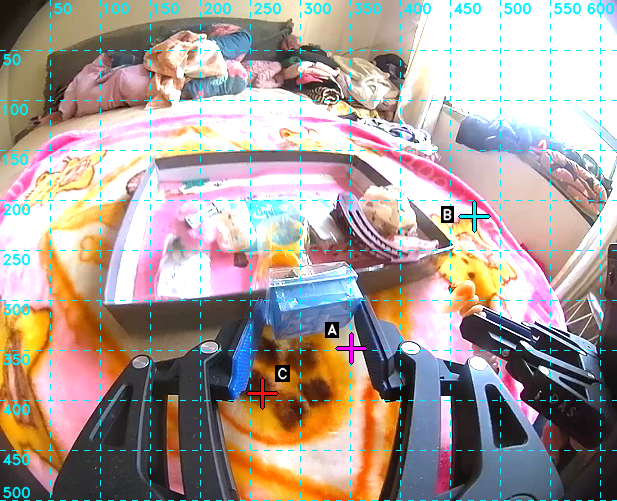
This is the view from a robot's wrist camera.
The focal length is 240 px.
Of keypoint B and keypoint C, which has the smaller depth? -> keypoint C
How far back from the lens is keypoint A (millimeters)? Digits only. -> 159
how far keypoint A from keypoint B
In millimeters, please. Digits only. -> 360
